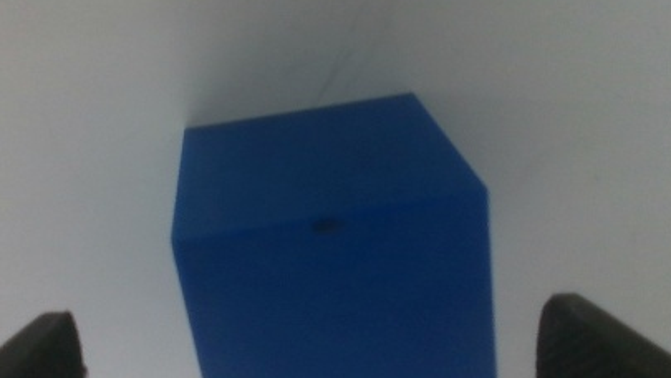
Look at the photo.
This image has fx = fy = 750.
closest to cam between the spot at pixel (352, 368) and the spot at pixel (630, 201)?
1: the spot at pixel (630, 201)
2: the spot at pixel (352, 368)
2
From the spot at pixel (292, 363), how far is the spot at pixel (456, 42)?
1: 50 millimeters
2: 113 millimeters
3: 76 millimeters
3
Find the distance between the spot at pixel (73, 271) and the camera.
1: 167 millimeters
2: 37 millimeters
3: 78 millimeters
1
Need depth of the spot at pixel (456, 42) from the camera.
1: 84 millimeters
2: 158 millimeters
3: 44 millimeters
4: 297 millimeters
2
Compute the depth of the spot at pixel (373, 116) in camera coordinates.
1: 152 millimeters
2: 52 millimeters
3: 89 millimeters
1
